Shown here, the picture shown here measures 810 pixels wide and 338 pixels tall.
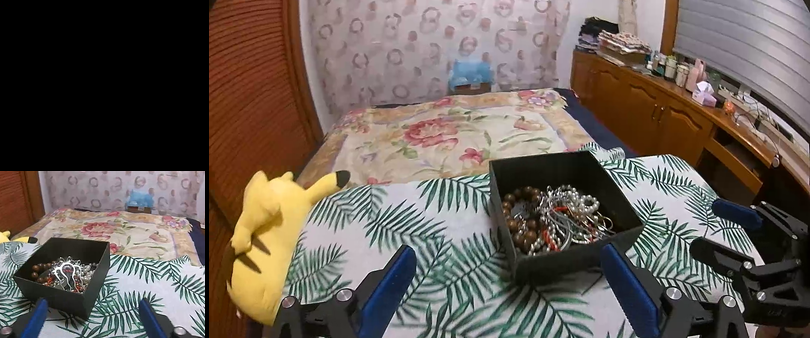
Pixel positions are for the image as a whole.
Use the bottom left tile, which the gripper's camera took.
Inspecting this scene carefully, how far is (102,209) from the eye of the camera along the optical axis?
2094mm

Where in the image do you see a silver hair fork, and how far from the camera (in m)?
(68, 274), 0.255 m

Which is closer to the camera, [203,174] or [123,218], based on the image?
[123,218]

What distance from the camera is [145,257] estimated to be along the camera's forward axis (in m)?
0.794

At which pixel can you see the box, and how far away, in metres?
(94,273), 0.203 metres

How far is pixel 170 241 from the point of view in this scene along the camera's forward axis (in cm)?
95.1

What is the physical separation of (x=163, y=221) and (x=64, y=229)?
84.4cm

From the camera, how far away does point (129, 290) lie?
24.7 cm

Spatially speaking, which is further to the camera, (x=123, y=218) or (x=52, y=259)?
(x=123, y=218)

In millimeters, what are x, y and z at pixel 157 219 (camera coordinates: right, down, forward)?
(493, -321, 1260)

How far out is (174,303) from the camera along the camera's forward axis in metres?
0.214

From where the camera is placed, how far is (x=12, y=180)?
0.991 meters

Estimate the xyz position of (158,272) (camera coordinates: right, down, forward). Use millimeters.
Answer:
(111, 34, 278)

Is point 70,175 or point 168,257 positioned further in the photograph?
point 70,175

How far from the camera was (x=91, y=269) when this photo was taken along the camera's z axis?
0.288 metres

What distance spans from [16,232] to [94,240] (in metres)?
1.144

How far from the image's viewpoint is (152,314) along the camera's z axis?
8.8 cm

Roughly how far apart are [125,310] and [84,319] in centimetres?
6.3
